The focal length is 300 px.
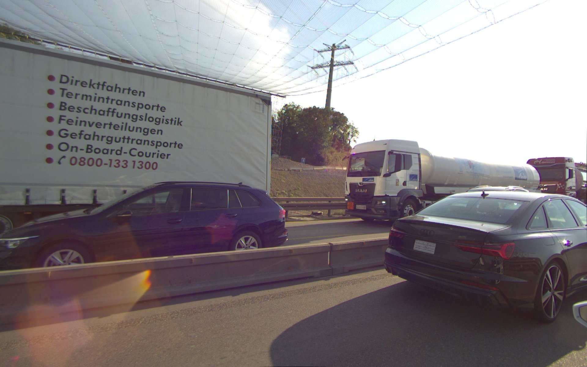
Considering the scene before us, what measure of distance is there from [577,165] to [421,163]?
60.1ft

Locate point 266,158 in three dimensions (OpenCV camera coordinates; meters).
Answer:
(-0.85, -0.76, 8.65)

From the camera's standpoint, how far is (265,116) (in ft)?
28.4

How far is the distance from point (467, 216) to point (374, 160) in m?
10.3

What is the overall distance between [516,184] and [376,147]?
11299 millimetres

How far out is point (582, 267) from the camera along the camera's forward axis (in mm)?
5459

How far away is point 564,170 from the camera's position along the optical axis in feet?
66.0

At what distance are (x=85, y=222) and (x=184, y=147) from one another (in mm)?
3506

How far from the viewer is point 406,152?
39.0 feet

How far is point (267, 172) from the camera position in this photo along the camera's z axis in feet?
29.0

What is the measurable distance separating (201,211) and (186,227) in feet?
1.35

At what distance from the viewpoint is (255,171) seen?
27.9 feet

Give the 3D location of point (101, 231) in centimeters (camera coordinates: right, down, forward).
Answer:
(-280, 63, 433)

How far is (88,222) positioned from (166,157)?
3.17 metres

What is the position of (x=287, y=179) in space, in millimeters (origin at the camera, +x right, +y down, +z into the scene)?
(-2145, -1654, 76744)

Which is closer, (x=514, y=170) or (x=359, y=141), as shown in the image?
(x=359, y=141)

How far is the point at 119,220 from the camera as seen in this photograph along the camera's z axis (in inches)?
178

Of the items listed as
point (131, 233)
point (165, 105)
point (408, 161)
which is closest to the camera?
point (131, 233)

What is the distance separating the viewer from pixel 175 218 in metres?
4.87

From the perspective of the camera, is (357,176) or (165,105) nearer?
(165,105)

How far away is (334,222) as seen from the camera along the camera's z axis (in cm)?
1174

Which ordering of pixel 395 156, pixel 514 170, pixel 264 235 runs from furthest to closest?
pixel 514 170
pixel 395 156
pixel 264 235

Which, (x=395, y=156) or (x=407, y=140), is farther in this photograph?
(x=407, y=140)
